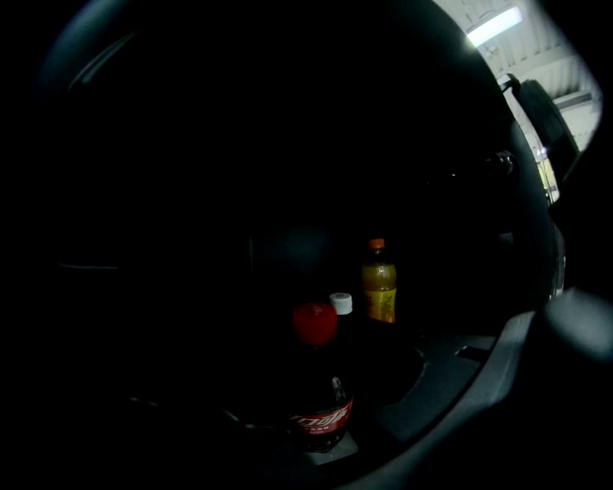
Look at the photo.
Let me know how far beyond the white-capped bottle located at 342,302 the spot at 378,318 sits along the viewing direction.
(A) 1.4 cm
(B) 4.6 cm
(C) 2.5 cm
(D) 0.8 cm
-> B
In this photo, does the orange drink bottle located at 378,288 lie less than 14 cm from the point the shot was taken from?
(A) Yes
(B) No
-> B
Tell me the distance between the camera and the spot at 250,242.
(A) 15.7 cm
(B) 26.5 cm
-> B
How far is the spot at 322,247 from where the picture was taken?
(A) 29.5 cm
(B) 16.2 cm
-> A
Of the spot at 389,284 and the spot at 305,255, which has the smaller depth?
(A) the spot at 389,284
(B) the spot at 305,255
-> A
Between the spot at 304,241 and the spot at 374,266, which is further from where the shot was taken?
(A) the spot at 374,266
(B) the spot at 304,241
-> B
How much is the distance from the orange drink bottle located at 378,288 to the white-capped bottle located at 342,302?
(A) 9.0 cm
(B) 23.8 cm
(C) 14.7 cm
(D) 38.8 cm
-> A
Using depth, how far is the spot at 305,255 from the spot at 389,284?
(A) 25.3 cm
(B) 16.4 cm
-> B
